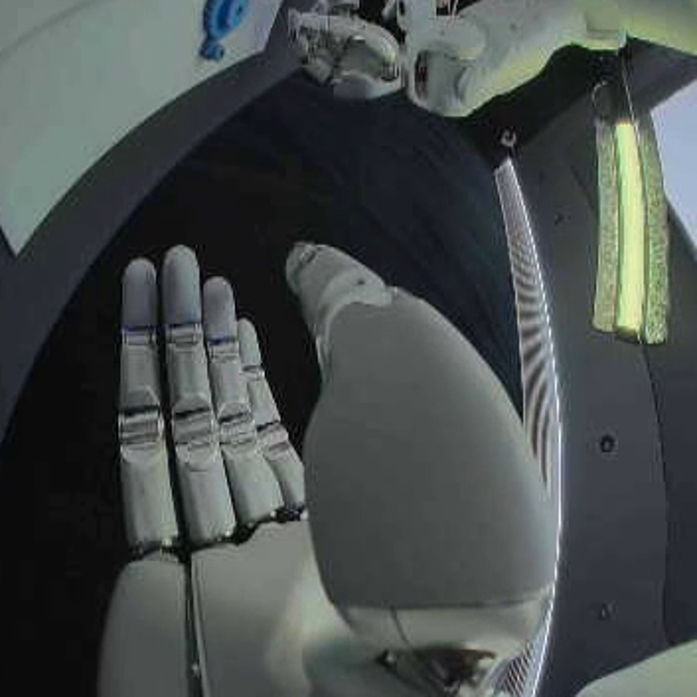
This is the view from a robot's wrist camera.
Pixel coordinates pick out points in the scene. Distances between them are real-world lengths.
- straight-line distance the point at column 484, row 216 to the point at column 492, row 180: 88.5 centimetres
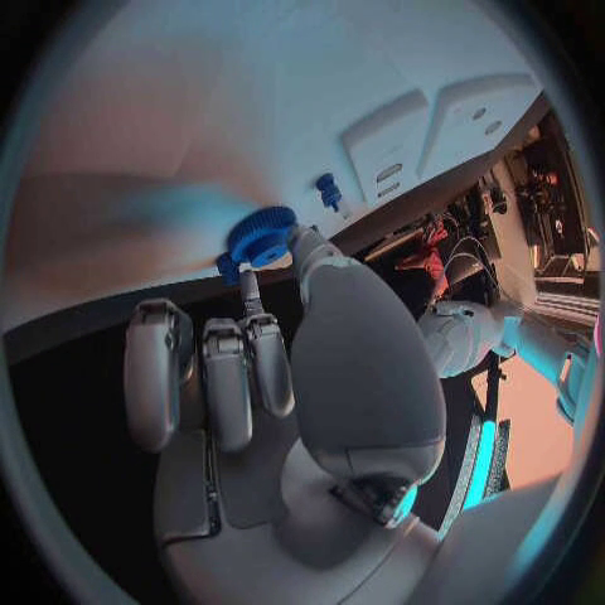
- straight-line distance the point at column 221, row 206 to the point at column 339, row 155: 7.4 centimetres
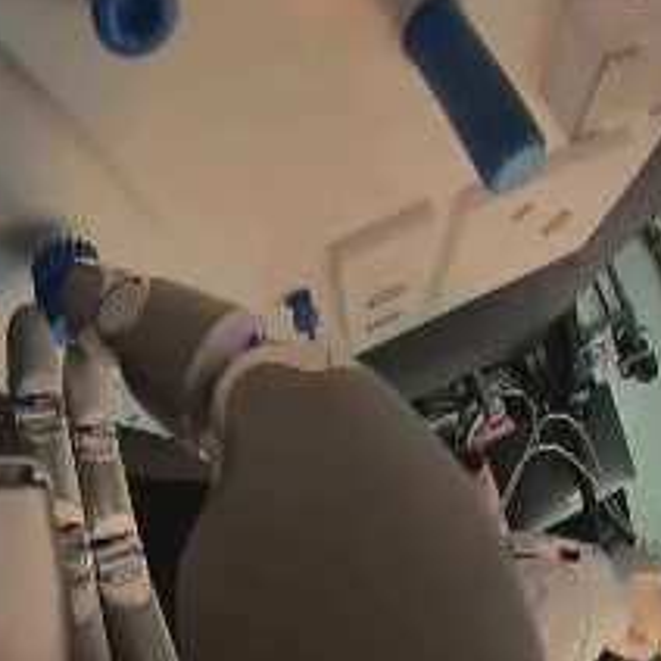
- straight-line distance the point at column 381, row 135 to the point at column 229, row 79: 5.8 centimetres
